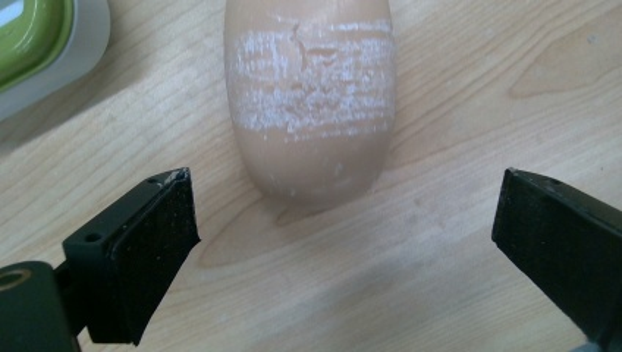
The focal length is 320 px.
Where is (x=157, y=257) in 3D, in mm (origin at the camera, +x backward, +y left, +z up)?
(-75, 36, -19)

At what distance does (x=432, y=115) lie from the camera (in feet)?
0.422

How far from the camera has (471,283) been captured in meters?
0.143

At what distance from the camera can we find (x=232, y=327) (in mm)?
147

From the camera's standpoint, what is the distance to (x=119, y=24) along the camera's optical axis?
0.119 metres

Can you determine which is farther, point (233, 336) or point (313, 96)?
point (233, 336)

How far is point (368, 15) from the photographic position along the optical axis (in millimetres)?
97

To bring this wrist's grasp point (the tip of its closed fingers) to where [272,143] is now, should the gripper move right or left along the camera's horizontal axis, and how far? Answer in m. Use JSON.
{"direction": "left", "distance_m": 0.023}

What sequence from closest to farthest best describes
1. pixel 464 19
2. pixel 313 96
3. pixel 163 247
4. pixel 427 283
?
pixel 163 247 → pixel 313 96 → pixel 464 19 → pixel 427 283

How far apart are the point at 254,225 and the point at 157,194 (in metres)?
0.064

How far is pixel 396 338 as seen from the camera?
0.149 m

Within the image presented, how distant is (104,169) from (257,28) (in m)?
0.088

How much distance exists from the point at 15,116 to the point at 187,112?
0.069 metres

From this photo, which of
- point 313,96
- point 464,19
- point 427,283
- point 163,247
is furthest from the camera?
point 427,283

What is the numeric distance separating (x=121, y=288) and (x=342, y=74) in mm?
80

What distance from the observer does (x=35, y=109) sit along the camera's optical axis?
0.126 meters

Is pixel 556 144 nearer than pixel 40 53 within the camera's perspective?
No

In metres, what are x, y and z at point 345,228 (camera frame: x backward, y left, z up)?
(-0.138, -0.015, -0.022)

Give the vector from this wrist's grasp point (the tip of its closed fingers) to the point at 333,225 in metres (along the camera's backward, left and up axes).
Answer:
(-0.026, 0.000, -0.019)

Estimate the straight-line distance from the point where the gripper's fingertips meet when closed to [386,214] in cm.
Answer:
3.7

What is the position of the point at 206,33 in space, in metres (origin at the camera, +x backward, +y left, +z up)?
(-0.120, 0.040, 0.054)

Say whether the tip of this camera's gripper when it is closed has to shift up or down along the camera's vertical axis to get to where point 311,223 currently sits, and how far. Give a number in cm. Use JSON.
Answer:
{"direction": "down", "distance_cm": 1.8}

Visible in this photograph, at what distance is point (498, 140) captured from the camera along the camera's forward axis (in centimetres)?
13.1

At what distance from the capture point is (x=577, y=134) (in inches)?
5.12

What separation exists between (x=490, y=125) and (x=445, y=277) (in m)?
0.069

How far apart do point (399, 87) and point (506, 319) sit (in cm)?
11.8

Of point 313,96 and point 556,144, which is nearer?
point 313,96
